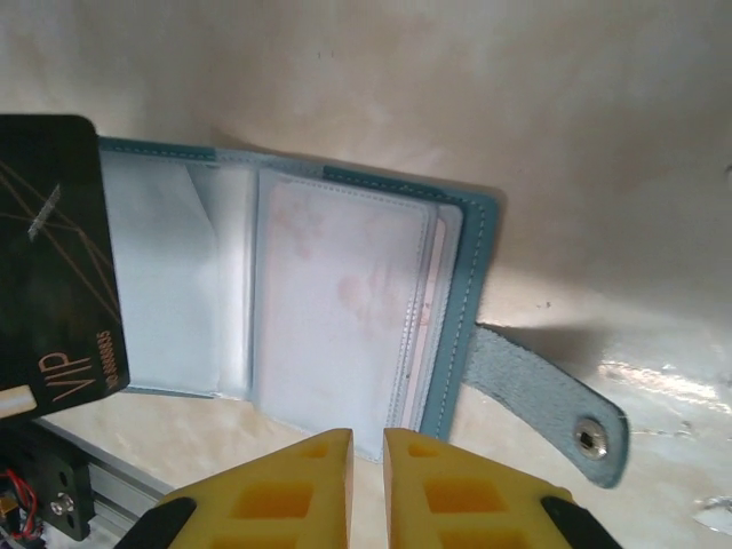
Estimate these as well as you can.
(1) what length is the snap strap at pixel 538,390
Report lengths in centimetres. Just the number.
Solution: 5.4
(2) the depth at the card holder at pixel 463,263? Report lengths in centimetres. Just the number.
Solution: 13.6
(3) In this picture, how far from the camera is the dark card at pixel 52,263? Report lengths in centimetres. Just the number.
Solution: 10.7
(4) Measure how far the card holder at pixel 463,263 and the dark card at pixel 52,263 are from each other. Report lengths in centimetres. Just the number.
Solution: 10.9
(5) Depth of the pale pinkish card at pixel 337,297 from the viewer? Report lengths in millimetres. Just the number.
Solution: 148
